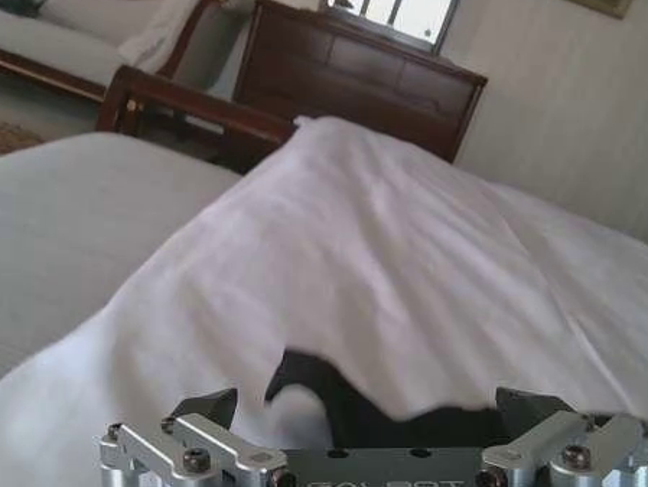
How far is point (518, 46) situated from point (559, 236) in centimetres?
250.3

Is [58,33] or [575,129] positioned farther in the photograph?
[575,129]

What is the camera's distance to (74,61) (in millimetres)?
2742

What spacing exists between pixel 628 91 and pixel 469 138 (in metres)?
0.892

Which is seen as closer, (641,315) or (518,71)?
(641,315)

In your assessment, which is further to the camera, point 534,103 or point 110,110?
point 534,103

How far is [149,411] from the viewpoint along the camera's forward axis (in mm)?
269

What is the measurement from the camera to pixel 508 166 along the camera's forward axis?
3.334 meters

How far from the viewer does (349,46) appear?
2776 mm

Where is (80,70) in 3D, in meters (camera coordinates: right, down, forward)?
(-1.152, -0.818, 2.747)

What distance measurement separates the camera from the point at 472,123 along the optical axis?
10.781ft

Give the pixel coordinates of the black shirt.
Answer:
[451,424]

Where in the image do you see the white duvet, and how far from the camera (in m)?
(478, 291), 0.596 m

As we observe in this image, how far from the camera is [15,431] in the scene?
0.798ft

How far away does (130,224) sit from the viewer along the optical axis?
88.0 centimetres

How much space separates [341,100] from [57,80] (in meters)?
1.355

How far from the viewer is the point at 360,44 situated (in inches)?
108.95

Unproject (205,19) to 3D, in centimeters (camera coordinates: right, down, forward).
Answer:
(-52.3, -99.2, 257.8)

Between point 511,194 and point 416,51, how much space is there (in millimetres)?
1740
